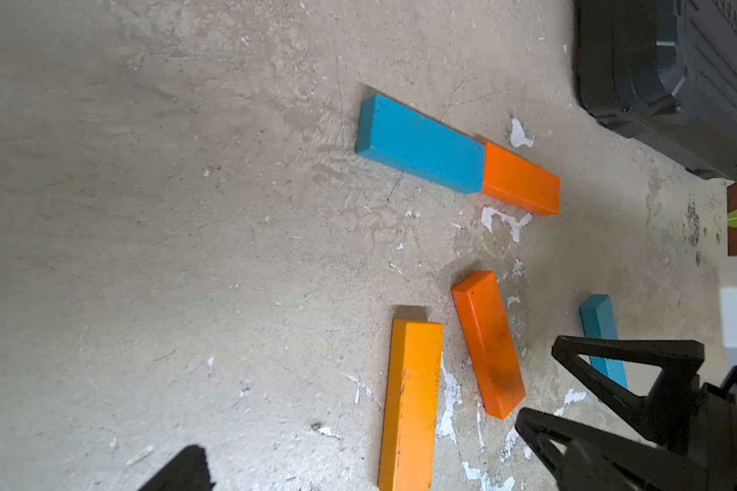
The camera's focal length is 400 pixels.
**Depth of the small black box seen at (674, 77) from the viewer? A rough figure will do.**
31 cm.

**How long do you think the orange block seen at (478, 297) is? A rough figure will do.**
9 cm.

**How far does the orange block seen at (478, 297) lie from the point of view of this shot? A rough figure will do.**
25 cm.

